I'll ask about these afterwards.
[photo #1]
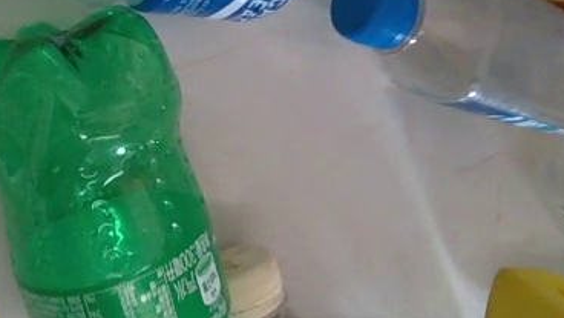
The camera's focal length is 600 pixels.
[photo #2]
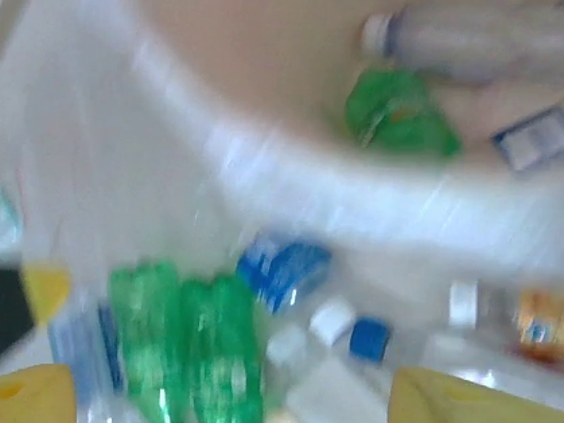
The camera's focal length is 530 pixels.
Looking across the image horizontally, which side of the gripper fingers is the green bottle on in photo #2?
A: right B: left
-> A
